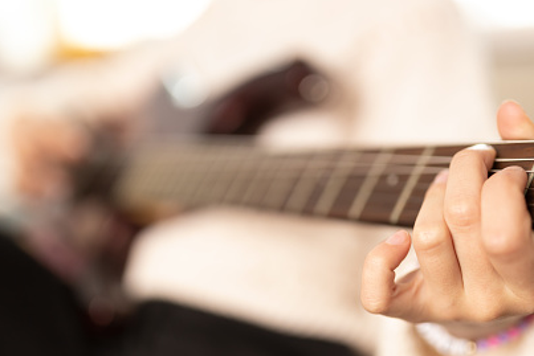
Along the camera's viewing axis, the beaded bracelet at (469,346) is 0.509 m out.
